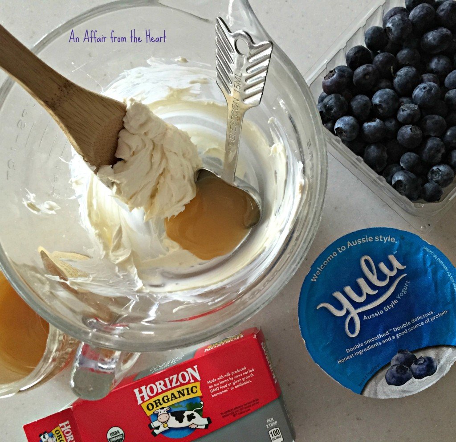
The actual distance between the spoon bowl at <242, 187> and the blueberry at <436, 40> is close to 0.142 metres.
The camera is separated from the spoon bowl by 0.367 metres.
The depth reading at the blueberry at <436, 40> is 0.379 metres.
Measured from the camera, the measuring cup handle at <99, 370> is 0.347 metres away.
